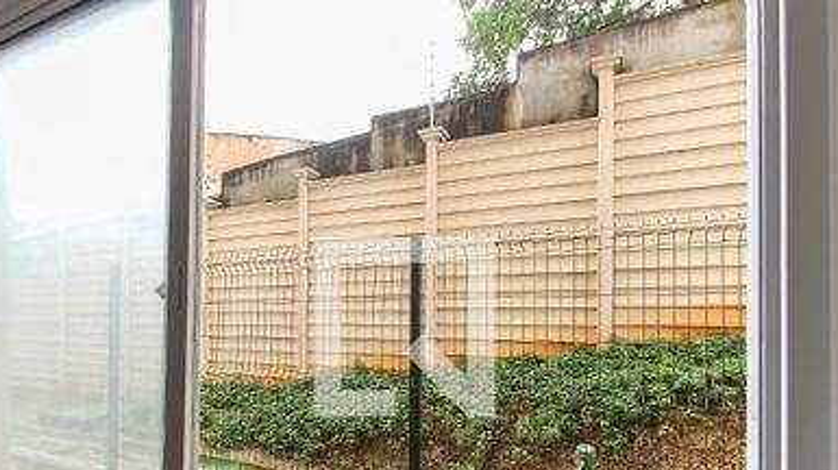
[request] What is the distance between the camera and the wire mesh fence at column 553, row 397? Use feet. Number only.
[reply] 11.5
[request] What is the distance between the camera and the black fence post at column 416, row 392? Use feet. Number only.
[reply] 13.0
